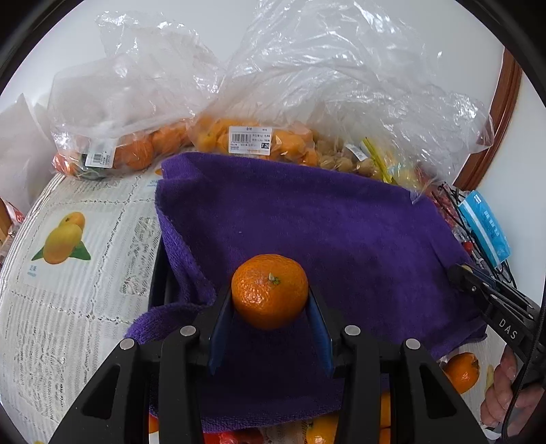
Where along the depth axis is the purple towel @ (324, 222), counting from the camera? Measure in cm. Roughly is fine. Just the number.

21

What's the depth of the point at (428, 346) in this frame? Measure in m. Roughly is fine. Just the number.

0.13

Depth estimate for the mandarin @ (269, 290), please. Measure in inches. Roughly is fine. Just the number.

4

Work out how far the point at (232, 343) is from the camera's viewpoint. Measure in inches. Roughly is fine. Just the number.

5

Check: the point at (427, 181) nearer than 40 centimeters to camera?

yes

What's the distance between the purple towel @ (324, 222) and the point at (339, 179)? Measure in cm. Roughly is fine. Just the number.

6

